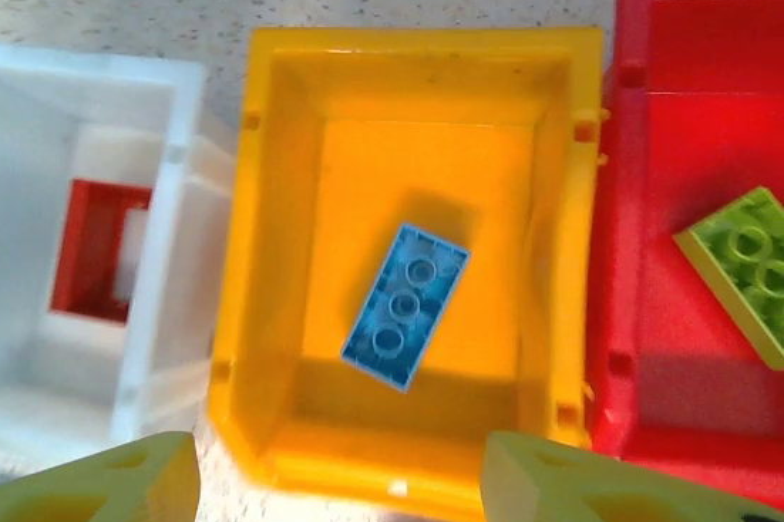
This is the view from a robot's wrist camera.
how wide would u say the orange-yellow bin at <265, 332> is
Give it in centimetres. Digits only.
11.8

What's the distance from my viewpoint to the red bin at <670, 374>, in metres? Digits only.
0.231

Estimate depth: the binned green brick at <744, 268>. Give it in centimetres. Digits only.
21.0

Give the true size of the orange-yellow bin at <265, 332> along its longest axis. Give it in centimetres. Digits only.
18.0

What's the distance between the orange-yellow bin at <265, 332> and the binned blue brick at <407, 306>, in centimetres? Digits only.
6.1

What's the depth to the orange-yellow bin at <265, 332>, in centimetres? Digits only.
21.6

